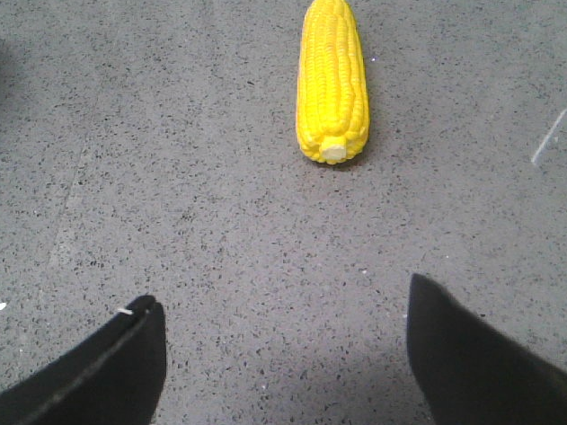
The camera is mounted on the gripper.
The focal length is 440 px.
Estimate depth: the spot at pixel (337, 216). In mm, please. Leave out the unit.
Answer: 297
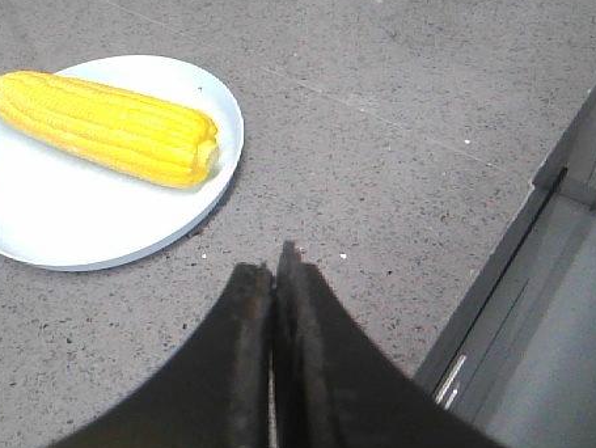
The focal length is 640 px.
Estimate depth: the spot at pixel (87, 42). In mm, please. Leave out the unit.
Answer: 516
